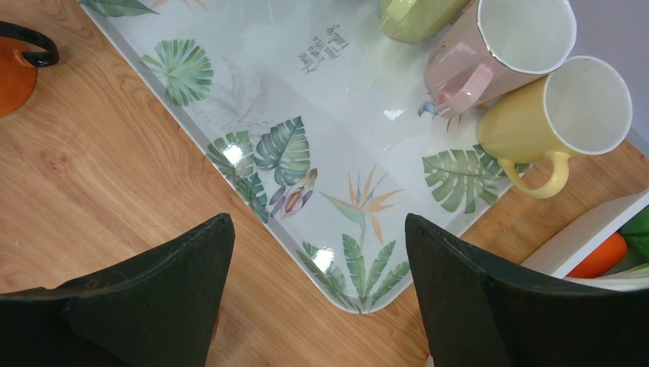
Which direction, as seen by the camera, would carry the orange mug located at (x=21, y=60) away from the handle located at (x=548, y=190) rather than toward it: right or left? left
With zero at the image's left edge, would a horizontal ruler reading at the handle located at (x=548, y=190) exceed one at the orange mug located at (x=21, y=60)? yes
